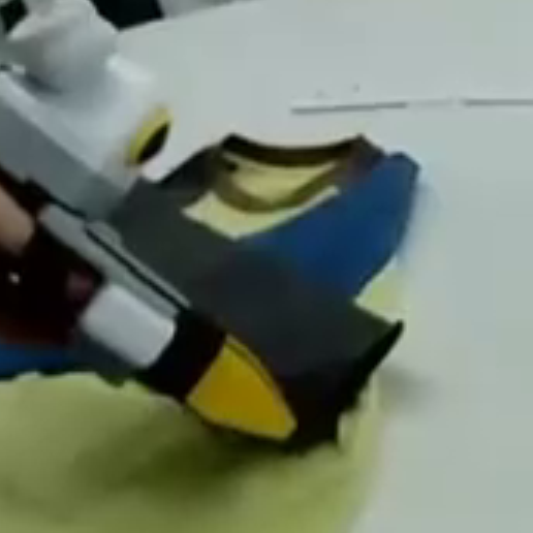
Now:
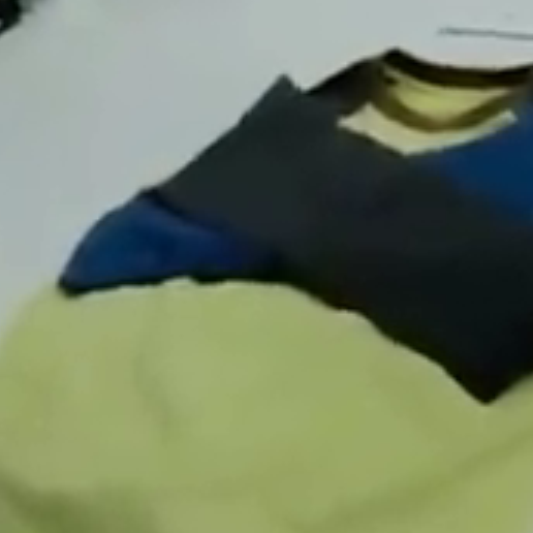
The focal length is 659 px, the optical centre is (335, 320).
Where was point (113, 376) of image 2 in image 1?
out of view
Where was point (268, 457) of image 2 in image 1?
[90, 530]
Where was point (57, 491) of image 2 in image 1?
out of view
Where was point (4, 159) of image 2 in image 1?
out of view
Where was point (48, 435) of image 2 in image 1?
out of view
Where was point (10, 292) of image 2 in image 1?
out of view
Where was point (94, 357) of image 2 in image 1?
out of view
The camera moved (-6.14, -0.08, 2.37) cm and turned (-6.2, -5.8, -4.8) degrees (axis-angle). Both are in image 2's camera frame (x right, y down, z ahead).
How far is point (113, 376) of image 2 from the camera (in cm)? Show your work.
Match in image 1: out of view, so can't triangulate
Depth ≈ 33.7 cm
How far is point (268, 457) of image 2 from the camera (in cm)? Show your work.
Match in image 1: (90, 530)
Lens distortion: too large to triangulate
Depth ≈ 27.1 cm
